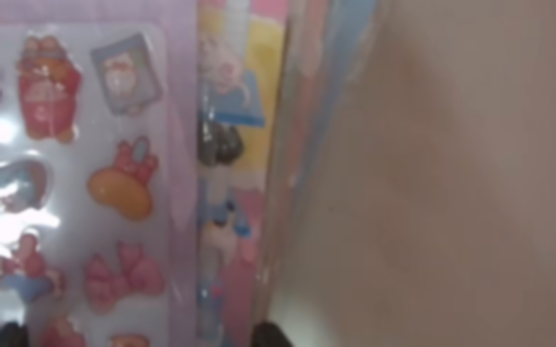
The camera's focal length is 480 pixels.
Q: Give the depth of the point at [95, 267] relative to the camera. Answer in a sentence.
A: Measured from the camera, the point at [95, 267] is 9.8 cm away.
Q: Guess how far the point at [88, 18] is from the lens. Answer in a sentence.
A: From the viewpoint of this photo, the point at [88, 18] is 8.2 cm away.
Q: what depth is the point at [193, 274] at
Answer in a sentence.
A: From the lens, the point at [193, 274] is about 10.4 cm away.
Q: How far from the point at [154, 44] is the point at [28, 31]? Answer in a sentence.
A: The distance separating the point at [28, 31] and the point at [154, 44] is roughly 2.5 cm.
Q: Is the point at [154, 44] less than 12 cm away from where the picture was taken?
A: yep
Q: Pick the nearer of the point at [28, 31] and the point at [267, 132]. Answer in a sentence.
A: In the comparison between the point at [28, 31] and the point at [267, 132], the closer to the camera is the point at [28, 31].
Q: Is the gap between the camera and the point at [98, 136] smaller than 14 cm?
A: yep
